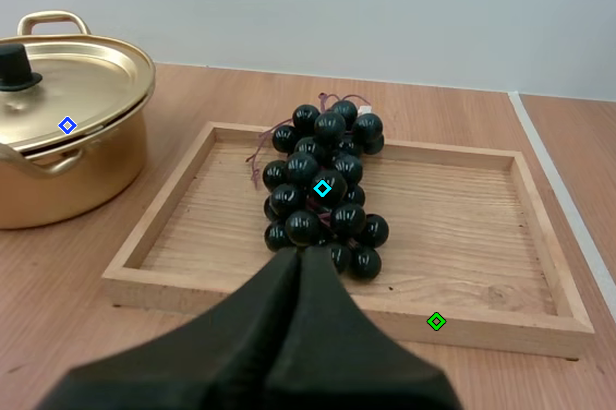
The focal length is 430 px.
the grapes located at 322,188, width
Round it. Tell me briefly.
My estimate is 2 cm.
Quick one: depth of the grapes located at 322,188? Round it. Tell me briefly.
Its depth is about 25 cm.
